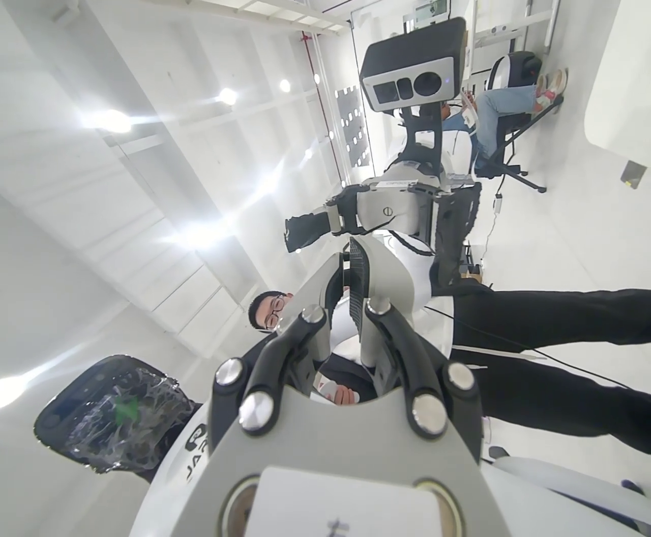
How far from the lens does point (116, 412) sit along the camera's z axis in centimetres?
40.6

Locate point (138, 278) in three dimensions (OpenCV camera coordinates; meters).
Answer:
(-2.220, 0.291, 2.431)

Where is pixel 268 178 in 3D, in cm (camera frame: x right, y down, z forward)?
(-131.6, -126.0, 389.7)

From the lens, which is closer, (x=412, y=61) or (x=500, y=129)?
(x=412, y=61)

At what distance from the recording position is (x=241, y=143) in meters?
3.468

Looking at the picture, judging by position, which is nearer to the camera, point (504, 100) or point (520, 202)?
point (504, 100)

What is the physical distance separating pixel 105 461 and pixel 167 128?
3.314 metres

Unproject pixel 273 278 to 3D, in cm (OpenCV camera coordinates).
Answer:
(-124.7, 47.3, 394.4)

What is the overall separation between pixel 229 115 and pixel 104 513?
453.8 cm

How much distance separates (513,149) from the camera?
2460mm

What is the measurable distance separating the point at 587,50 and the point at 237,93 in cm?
390.5

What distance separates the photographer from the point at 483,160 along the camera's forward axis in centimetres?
199.3

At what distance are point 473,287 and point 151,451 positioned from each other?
0.839 meters

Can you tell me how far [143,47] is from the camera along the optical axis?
2458 mm

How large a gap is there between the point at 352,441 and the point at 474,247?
4428 millimetres

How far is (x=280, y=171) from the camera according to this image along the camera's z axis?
4.147 metres

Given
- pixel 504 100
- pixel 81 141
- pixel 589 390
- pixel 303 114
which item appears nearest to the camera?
pixel 589 390

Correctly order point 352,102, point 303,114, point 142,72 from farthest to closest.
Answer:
1. point 352,102
2. point 303,114
3. point 142,72

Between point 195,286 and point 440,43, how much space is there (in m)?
3.454

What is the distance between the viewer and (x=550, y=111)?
1.830 m

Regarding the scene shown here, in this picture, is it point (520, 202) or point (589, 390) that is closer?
point (589, 390)

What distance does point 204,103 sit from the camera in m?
3.022

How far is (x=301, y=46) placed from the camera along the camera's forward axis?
4697mm
